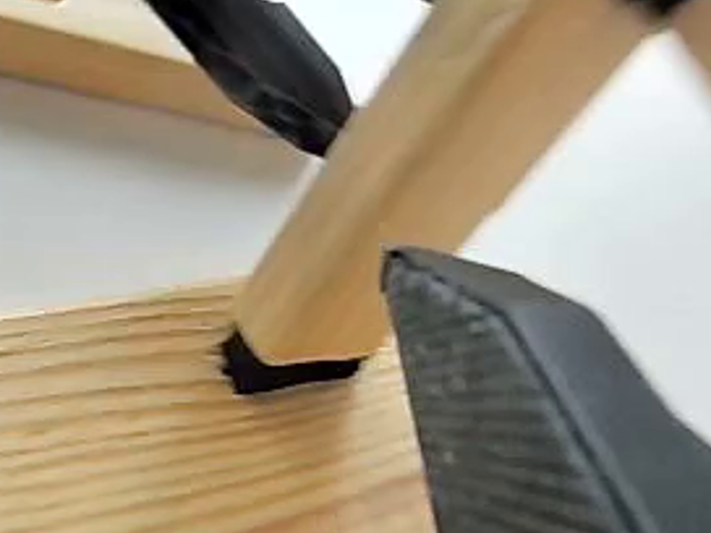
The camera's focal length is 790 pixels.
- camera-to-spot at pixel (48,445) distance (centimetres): 15.7
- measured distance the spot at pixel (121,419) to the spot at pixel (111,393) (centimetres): 0.6
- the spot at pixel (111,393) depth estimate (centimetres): 17.1
